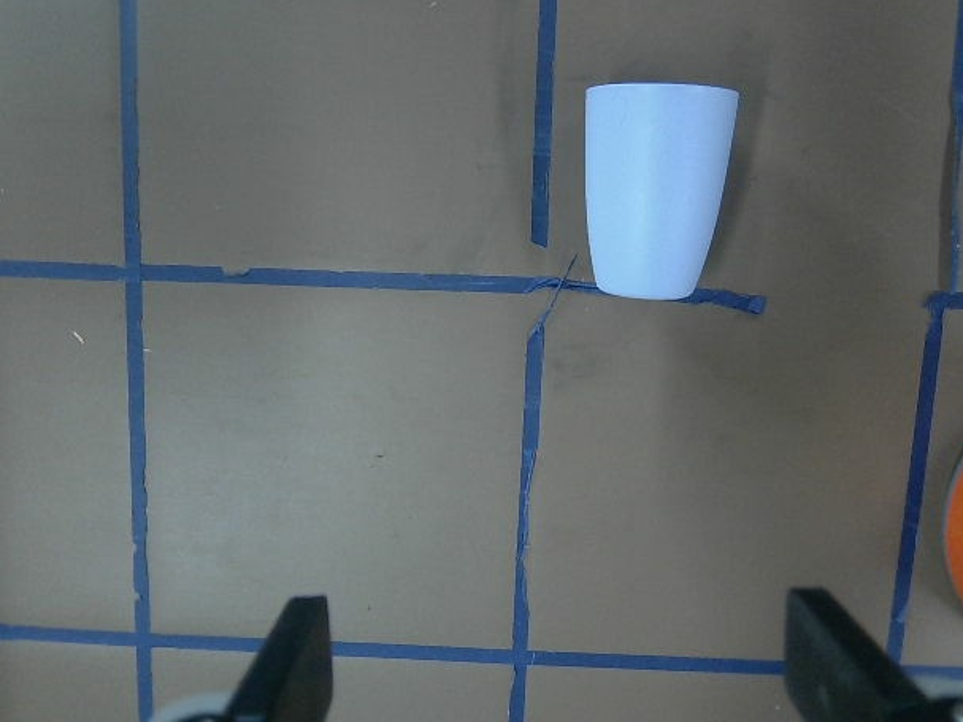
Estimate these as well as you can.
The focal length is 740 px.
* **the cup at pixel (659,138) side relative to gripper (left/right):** right
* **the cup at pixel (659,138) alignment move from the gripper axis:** right by 2.6 in / up by 5.4 in
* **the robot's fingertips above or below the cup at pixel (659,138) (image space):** below
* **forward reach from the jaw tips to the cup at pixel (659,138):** 8.5 in
